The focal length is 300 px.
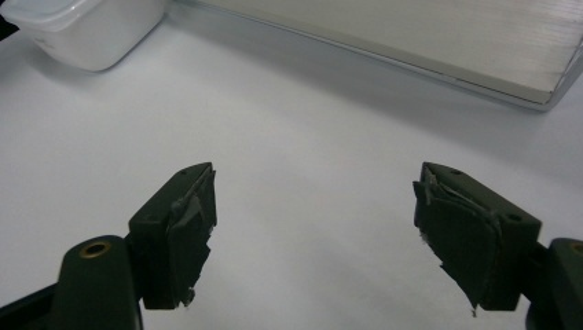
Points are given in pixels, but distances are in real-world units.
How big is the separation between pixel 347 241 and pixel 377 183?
4.0cm

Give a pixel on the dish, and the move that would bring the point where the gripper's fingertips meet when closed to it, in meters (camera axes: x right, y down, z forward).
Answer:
[83,26], offset (-0.193, -0.132, 0.150)

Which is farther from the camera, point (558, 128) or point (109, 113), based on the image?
point (109, 113)

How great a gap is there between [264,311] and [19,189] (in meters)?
0.23

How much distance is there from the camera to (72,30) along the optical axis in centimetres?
25.9

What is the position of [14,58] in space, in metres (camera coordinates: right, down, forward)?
(-0.327, -0.127, 0.352)

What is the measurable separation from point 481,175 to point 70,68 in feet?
1.29

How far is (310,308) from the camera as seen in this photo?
0.15m

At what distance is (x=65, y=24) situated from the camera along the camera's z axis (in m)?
0.25

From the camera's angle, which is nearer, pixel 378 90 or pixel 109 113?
pixel 378 90

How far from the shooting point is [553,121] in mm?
174

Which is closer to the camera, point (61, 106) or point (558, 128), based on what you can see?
point (558, 128)

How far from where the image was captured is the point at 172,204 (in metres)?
0.07

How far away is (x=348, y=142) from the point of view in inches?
7.79

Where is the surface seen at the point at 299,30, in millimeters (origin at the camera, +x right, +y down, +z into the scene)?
(8, -119, 262)

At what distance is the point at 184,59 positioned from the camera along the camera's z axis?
286mm

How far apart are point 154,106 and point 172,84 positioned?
0.03 m

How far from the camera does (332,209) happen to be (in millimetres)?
176
